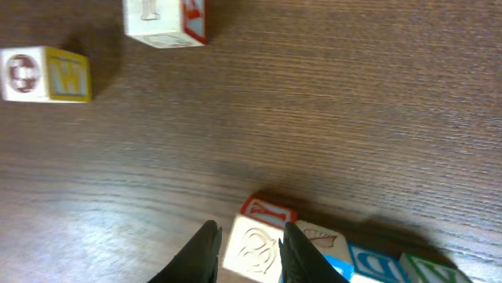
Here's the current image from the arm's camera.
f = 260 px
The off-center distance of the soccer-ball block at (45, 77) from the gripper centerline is 11.4 centimetres left.
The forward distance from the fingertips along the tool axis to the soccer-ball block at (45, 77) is 7.1 centimetres.
